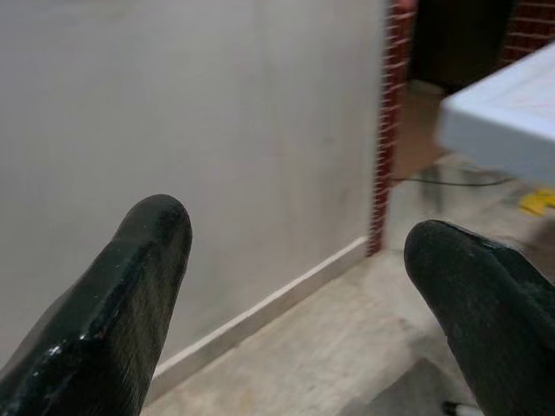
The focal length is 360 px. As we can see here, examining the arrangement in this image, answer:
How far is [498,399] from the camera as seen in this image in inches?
2.72

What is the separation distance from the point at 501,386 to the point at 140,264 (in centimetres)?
7.2

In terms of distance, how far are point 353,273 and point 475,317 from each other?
1.052 metres

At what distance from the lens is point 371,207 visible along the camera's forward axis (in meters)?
1.028

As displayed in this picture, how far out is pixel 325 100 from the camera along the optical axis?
788 mm

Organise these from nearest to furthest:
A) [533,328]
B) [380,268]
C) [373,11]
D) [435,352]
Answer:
[533,328]
[373,11]
[435,352]
[380,268]

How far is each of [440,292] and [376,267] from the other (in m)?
1.061

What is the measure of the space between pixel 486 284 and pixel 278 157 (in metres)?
0.719

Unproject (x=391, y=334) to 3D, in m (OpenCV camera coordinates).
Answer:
(0.294, 0.326, 0.935)

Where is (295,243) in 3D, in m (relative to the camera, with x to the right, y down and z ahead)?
(0.046, 0.089, 0.925)

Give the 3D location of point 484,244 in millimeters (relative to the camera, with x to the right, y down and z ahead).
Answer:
(44, 8, 78)

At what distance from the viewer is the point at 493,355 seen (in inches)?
2.74

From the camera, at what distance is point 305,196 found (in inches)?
34.11

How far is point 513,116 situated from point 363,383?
2.420 ft

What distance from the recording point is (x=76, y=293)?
0.061 metres

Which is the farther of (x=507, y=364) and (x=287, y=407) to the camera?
(x=287, y=407)

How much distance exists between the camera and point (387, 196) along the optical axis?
3.346 feet

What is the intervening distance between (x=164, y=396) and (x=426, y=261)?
0.947 m

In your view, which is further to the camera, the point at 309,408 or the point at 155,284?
the point at 309,408

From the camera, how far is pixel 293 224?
0.886m

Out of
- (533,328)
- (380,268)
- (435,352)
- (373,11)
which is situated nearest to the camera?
(533,328)

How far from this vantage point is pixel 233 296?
88.4cm
